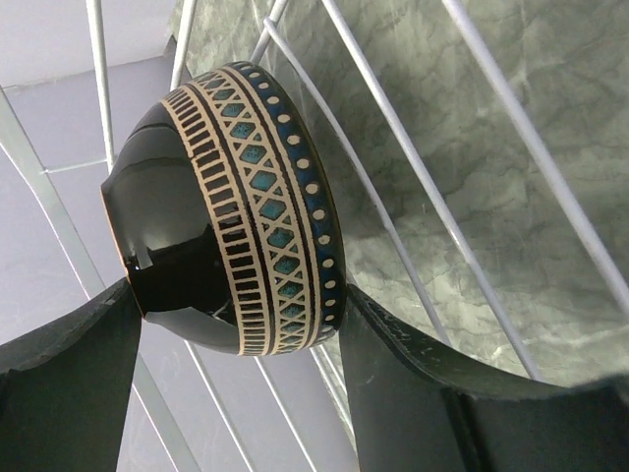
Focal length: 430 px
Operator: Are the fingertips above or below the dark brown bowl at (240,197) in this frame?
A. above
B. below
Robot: B. below
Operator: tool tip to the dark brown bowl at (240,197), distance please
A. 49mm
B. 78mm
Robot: A. 49mm
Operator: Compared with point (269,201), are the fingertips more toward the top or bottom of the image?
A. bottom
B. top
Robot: A. bottom
